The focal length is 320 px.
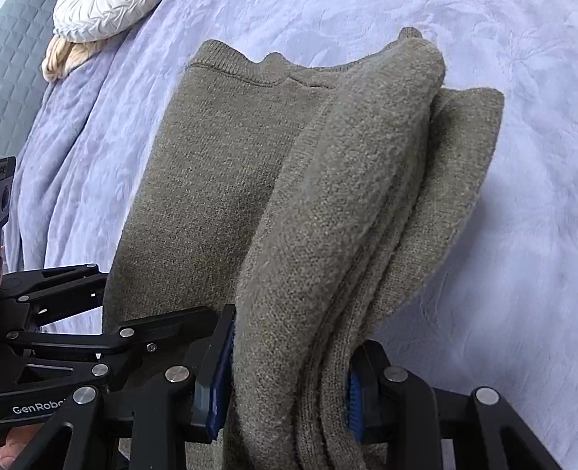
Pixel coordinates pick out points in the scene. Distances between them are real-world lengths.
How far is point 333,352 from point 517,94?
0.702 ft

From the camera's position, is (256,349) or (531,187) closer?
(256,349)

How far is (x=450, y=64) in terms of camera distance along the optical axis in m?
0.195

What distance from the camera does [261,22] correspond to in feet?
1.070

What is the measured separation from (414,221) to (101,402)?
10.6cm

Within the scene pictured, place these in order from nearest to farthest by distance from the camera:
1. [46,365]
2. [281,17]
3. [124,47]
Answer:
1. [46,365]
2. [281,17]
3. [124,47]

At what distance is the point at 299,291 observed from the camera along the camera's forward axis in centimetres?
8.0

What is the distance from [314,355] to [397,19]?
284mm

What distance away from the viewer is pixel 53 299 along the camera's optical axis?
0.144 metres

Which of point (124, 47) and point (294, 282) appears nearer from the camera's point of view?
point (294, 282)

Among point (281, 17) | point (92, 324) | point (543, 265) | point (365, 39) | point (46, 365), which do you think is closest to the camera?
point (46, 365)

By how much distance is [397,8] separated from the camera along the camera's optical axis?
22.6 centimetres

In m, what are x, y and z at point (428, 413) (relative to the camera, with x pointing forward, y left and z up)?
(0.062, -0.034, -0.043)

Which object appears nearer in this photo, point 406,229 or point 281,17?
point 406,229

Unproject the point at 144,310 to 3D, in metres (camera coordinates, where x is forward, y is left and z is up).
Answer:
(0.166, 0.083, -0.044)

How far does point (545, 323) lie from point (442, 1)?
10.58 inches

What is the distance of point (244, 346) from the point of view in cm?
8.6

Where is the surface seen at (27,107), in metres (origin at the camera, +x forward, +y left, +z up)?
(0.822, 0.998, 0.490)

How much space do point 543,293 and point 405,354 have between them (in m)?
0.097

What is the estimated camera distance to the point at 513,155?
6.46 inches

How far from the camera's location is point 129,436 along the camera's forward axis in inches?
2.54

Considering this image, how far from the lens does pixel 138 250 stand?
6.64 inches

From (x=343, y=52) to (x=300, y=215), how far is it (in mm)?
241
